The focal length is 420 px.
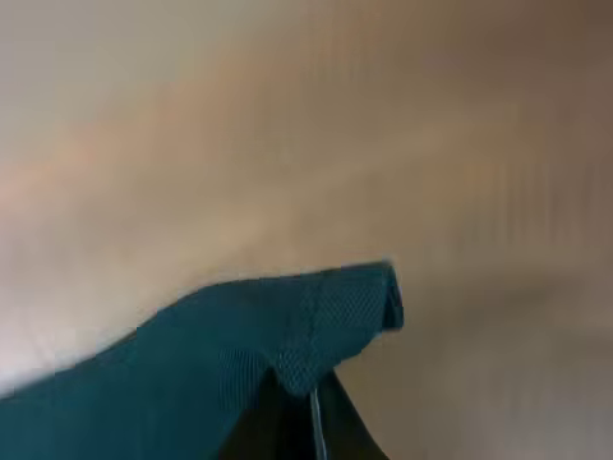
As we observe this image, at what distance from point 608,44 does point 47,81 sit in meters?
0.36

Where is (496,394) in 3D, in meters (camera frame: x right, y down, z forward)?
(0.073, 0.063, 0.160)

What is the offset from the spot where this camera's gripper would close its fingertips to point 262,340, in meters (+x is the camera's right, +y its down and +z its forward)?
(-0.017, 0.014, 0.088)

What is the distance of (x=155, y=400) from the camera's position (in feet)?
0.64

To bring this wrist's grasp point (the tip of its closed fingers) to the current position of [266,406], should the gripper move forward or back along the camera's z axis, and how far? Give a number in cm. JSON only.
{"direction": "back", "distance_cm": 2.6}

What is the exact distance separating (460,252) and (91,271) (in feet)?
0.63

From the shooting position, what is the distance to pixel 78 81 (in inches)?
11.66

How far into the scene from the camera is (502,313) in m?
0.17

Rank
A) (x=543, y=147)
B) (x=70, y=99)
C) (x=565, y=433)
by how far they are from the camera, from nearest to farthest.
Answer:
(x=565, y=433) → (x=543, y=147) → (x=70, y=99)

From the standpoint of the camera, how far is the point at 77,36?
280 millimetres

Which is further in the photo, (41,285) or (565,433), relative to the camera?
(41,285)

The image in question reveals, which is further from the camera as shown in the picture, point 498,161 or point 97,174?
point 97,174

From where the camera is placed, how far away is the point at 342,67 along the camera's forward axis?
255mm

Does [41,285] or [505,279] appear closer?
[505,279]

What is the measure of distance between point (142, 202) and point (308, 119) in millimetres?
109

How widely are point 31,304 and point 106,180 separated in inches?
3.27

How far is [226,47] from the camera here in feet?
0.94

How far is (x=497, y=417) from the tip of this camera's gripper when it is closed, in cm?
10.3

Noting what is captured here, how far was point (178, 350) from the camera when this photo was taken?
0.646 feet

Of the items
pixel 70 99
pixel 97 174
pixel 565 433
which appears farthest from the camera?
pixel 70 99

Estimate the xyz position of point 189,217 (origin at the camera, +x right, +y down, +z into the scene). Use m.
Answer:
(-0.065, -0.007, 0.228)

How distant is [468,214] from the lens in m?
0.20

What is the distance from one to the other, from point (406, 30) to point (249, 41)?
10.5 cm

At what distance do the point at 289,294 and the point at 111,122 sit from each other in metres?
0.18

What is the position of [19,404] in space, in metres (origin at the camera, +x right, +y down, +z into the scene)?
(-0.144, 0.088, 0.203)

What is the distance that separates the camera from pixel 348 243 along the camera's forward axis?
20.2 centimetres

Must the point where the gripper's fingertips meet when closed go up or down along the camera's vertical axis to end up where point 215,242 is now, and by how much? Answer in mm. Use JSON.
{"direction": "up", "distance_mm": 28}
